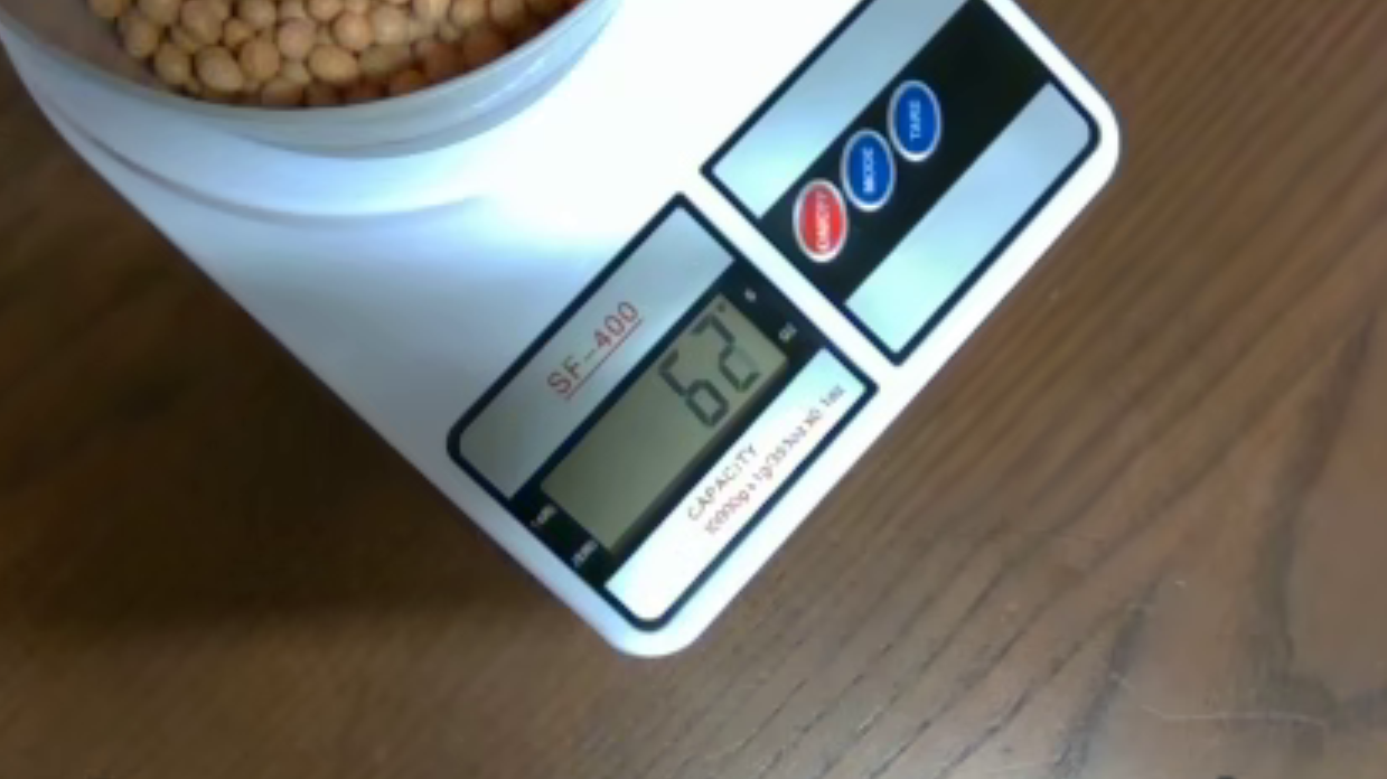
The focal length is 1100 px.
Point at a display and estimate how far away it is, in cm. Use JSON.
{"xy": [720, 367], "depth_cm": 21.4}
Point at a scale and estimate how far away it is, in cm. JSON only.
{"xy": [636, 297], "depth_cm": 21.2}
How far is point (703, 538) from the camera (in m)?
0.213
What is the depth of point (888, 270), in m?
0.220
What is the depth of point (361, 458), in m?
0.226
